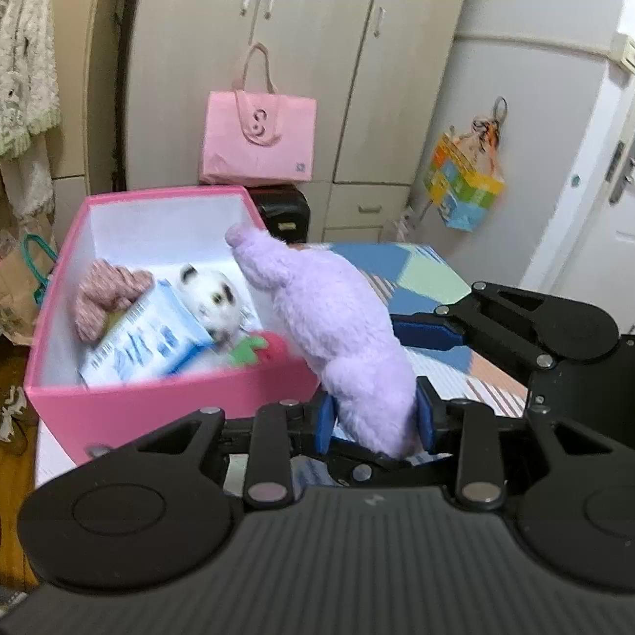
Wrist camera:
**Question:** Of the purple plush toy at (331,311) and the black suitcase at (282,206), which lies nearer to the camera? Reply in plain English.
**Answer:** The purple plush toy is nearer the lens.

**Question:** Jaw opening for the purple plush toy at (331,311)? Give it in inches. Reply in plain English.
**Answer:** Approximately 1.5 inches.

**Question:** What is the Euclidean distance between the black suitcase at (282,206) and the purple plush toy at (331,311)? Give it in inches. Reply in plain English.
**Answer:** ~35.9 inches

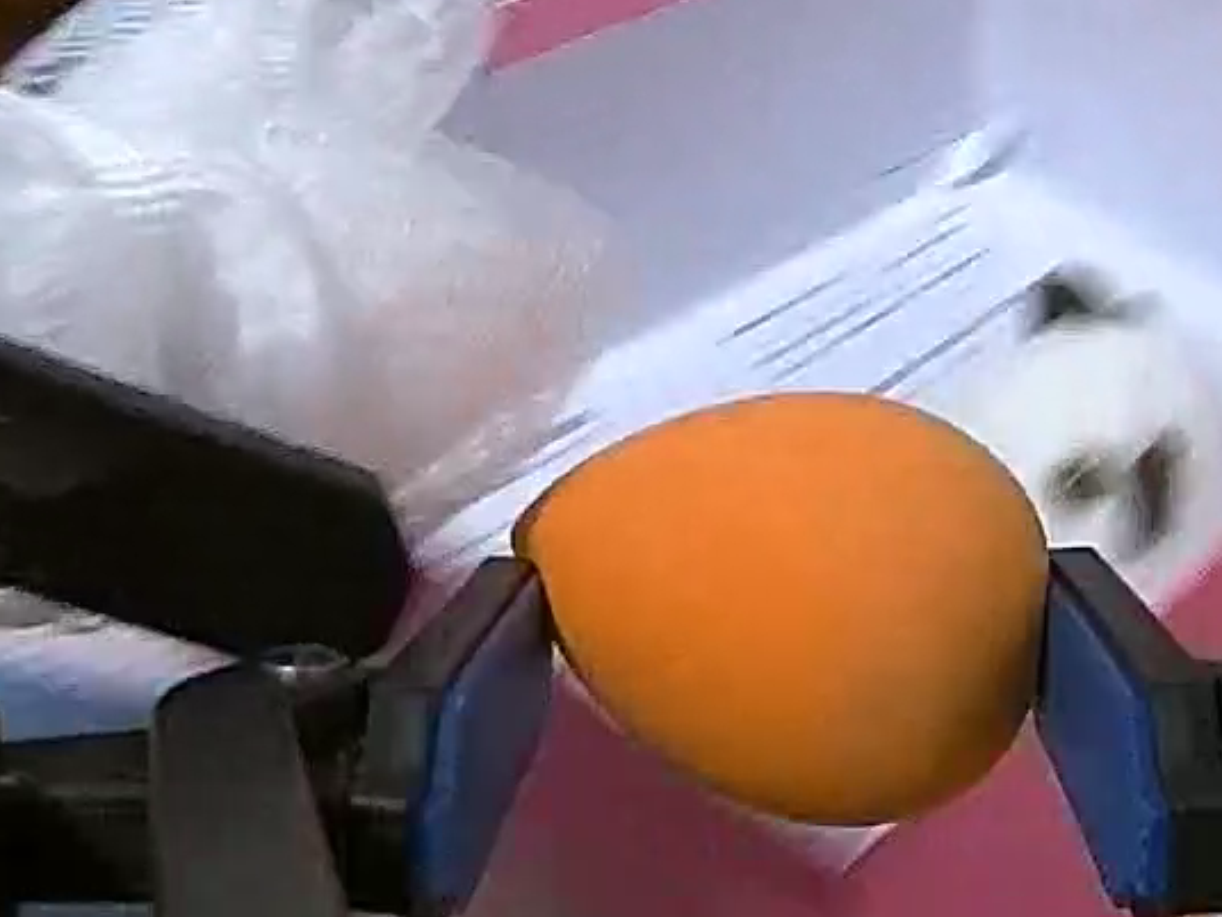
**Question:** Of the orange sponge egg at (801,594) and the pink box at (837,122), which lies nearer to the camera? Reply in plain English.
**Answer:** The orange sponge egg is nearer the lens.

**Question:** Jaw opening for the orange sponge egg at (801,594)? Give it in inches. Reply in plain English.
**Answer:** Approximately 1.5 inches.

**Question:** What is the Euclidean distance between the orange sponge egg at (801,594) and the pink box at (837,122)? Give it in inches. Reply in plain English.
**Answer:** ~13.4 inches

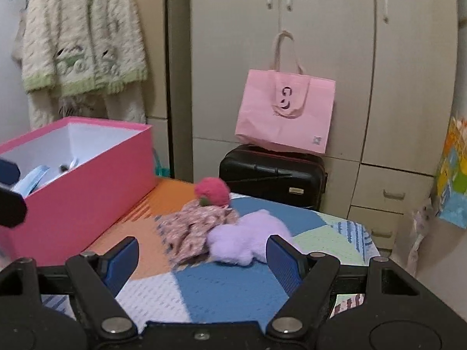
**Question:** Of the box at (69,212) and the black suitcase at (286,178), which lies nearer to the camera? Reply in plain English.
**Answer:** The box is nearer the lens.

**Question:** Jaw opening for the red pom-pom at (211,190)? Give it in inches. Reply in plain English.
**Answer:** Approximately 1.9 inches.

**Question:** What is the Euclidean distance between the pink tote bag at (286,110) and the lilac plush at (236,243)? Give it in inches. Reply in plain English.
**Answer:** ~27.8 inches

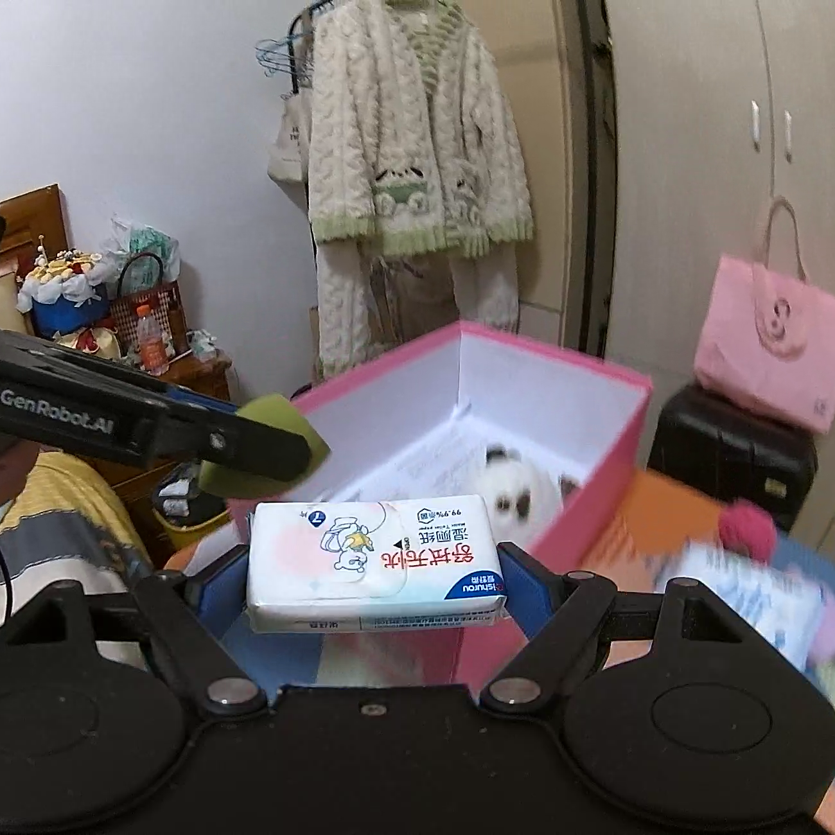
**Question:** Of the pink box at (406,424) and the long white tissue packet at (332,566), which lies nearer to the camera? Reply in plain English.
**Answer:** The long white tissue packet is nearer the lens.

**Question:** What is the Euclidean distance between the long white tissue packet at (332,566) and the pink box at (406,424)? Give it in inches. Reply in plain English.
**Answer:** ~13.2 inches

